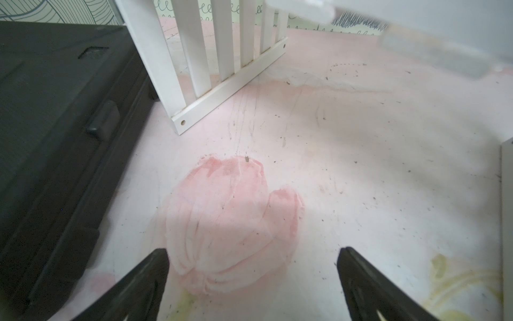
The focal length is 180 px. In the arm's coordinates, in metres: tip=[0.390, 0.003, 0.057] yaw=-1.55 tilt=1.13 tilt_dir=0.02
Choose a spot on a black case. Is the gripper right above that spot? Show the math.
Black case: pixel (77, 92)
Spot straight below the gripper: (253, 270)
Error right in the picture ≈ -0.125 m
Error up in the picture ≈ 0.093 m
Picture right, in the arm's axes = (cos(yaw), sin(yaw)) = (cos(-1.55), sin(-1.55)) = (0.021, -1.000)
Picture up, in the arm's axes = (-sin(yaw), cos(yaw)) = (1.000, 0.021)
Move = error right × picture right + error up × picture up = -0.125 × (0.021, -1.000) + 0.093 × (1.000, 0.021) = (0.090, 0.127) m
New position = tip + move = (0.390, 0.003) + (0.090, 0.127) = (0.480, 0.130) m
Length of the move = √(0.090² + 0.127²) = 0.156 m
Lined up (within 0.02 m)? 0.156 ≥ 0.02, so no
